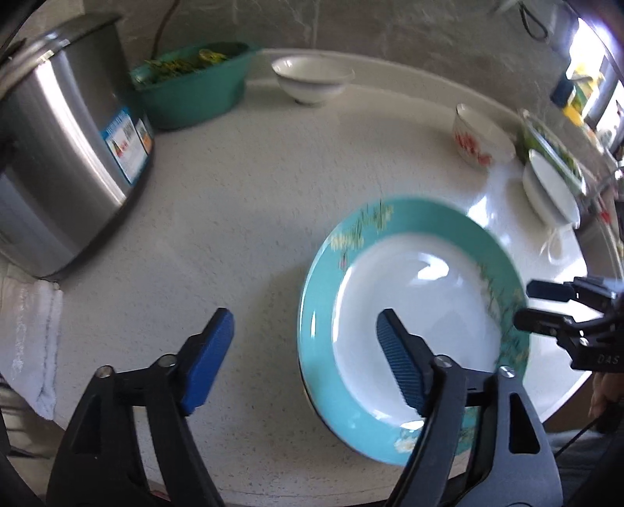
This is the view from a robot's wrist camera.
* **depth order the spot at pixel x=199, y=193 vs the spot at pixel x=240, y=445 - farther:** the spot at pixel x=199, y=193
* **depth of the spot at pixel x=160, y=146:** 27.0 cm
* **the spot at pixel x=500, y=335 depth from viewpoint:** 16.6 cm
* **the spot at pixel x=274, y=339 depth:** 17.0 cm
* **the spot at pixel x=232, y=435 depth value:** 13.1 cm
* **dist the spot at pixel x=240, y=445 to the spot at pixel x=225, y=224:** 18.7 cm
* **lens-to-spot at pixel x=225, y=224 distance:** 21.2 cm
